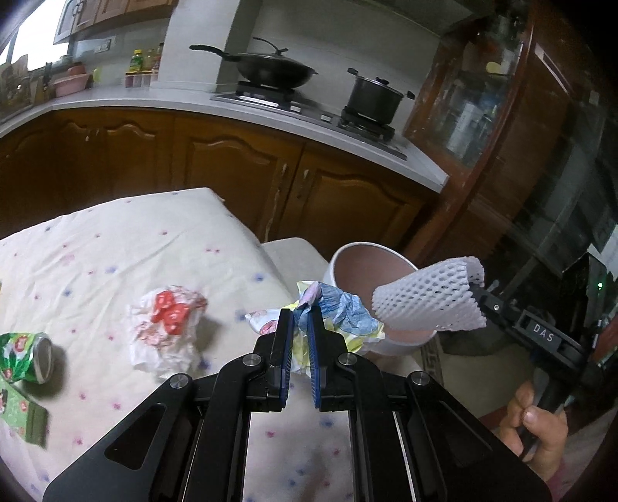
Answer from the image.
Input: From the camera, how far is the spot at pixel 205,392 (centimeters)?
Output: 6.4cm.
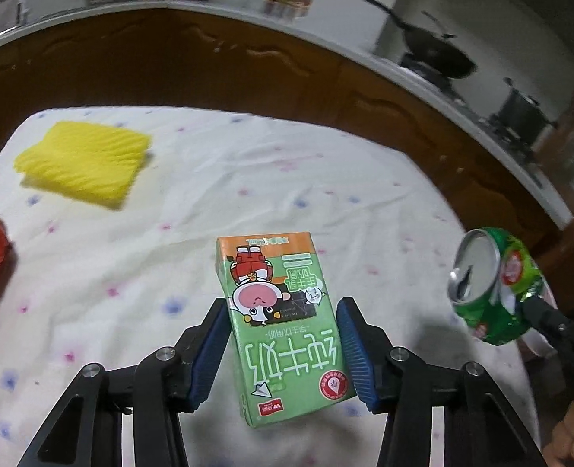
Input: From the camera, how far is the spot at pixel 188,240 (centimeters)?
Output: 20.0cm.
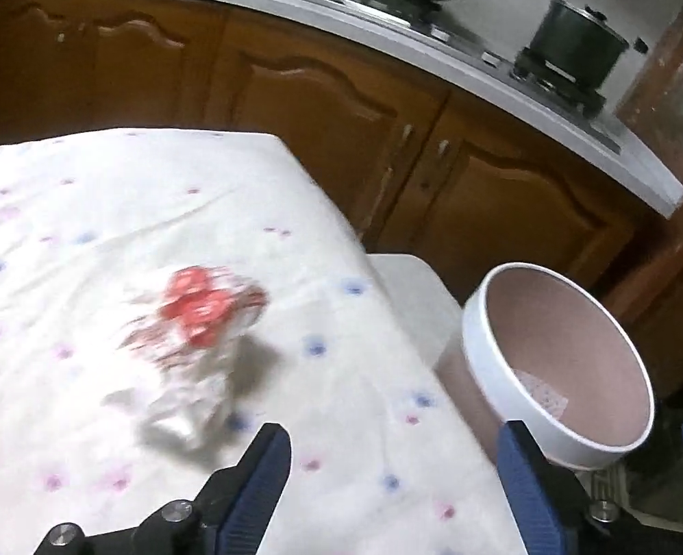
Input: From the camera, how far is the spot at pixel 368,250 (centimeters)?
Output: 91.0cm.
